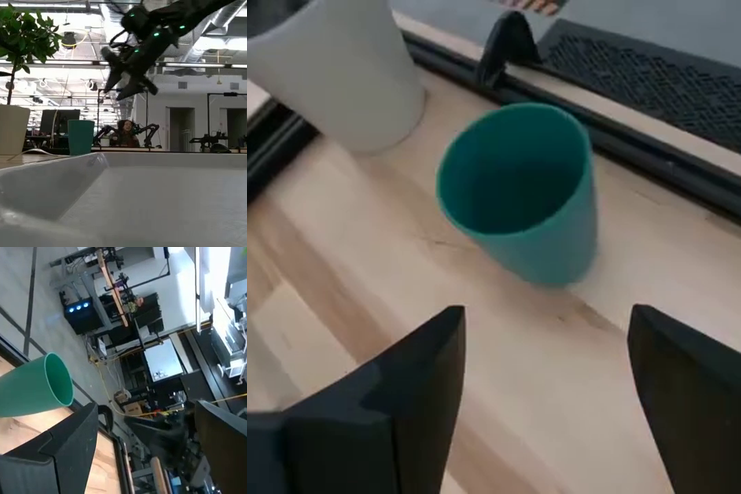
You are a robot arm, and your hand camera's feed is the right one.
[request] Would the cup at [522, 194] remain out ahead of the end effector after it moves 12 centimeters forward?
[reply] Yep.
